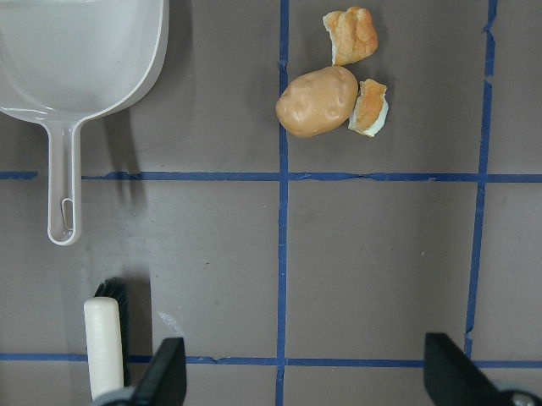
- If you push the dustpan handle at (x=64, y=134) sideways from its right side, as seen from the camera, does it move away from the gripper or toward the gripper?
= away from the gripper
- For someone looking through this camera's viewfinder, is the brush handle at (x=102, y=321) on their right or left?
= left
